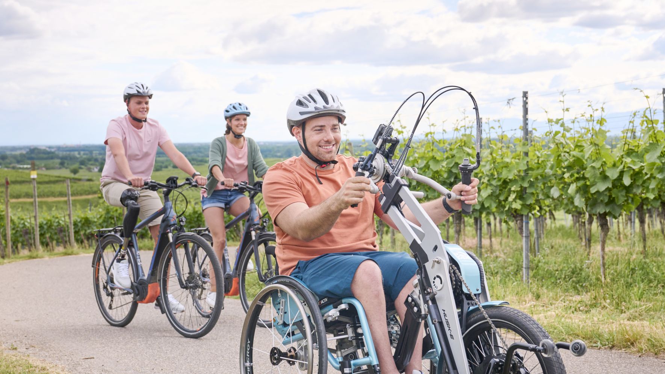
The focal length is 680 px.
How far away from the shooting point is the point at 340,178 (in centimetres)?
337

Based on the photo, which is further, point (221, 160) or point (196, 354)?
point (221, 160)

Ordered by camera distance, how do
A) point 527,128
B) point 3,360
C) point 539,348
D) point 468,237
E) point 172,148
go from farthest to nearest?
point 468,237 → point 527,128 → point 172,148 → point 3,360 → point 539,348

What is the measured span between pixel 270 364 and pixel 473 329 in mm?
2208

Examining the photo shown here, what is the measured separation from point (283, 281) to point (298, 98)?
876mm

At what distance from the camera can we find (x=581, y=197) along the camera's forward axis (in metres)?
7.33

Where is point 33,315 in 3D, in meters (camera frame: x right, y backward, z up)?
(-3.03, -6.87, -1.30)

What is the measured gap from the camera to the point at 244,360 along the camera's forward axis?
11.2 feet

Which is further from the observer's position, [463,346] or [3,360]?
[3,360]

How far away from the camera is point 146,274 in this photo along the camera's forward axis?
20.1 ft

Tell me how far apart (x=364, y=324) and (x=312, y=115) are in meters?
1.02

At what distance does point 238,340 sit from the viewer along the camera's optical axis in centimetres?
534

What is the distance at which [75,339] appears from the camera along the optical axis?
557cm

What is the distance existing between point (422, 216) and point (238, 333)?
3.27 metres

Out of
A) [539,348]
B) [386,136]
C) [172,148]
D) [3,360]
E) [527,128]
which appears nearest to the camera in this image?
[539,348]

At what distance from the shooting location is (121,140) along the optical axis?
586cm

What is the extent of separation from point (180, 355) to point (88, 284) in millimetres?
4593

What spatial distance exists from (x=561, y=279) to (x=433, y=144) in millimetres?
3192

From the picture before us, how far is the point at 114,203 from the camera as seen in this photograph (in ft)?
19.7

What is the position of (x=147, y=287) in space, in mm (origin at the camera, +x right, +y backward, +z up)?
(-1566, -5745, -854)

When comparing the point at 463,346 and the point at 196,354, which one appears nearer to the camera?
the point at 463,346

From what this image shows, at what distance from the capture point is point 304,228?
300 cm

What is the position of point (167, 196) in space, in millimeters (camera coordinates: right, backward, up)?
(-1380, -5691, -80)
